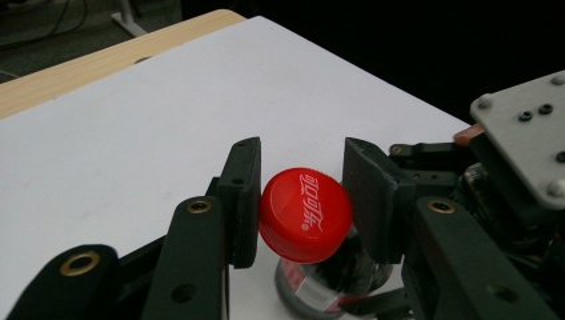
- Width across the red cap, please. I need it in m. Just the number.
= 0.029
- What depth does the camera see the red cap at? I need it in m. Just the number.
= 0.088
